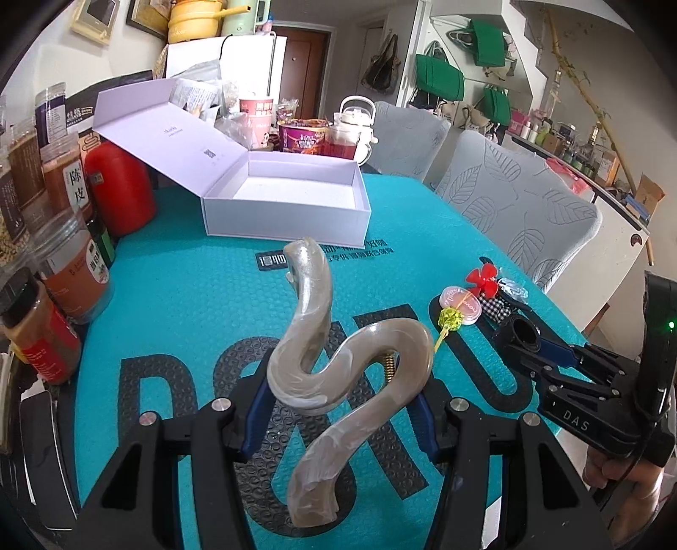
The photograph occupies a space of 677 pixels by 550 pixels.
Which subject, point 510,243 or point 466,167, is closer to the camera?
point 510,243

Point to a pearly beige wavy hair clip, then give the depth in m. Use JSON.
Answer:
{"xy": [338, 372], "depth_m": 0.089}

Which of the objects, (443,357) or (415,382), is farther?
(443,357)

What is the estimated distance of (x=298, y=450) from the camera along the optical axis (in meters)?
0.157

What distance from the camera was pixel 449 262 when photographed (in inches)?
14.20

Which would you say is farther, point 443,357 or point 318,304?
point 443,357

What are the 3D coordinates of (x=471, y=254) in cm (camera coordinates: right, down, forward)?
(22.4, -5.4, 39.0)

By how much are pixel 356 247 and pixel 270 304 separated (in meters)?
0.150

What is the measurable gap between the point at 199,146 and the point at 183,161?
6.6 centimetres

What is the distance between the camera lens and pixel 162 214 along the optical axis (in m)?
0.352

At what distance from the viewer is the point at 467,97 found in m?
1.717

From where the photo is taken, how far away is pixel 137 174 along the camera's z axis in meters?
0.273

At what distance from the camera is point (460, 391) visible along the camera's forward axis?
0.686 ft

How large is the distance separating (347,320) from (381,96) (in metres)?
2.466

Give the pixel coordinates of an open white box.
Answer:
(287, 199)

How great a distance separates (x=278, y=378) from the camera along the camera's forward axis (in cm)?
8.4

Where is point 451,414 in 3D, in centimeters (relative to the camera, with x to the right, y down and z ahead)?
(3.7, 4.1, 7.0)

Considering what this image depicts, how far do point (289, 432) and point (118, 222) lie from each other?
38.3 centimetres

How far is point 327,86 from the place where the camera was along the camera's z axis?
9.719 feet
